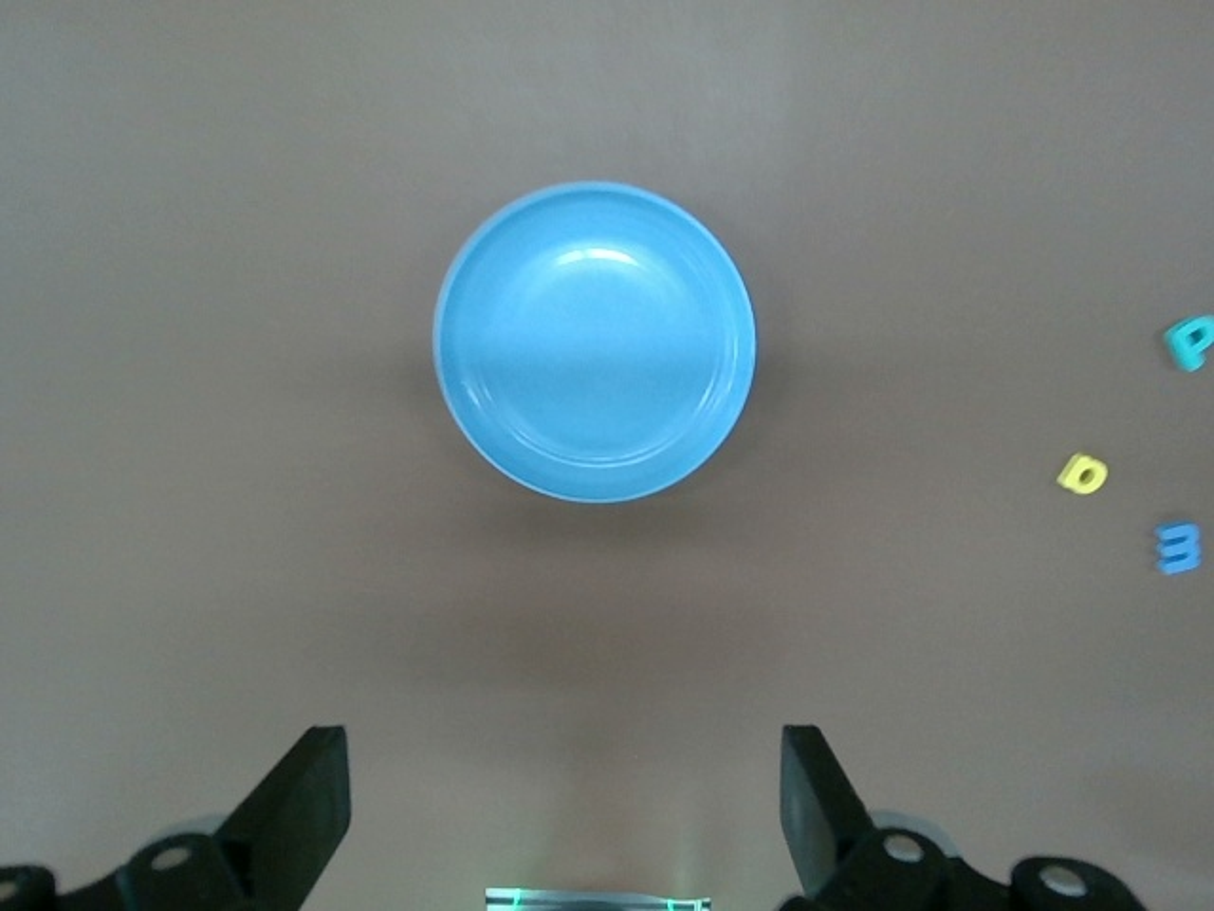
camera-to-blue plate distance (cm) = 46.6
estimated width of the blue plate (cm) = 19.7
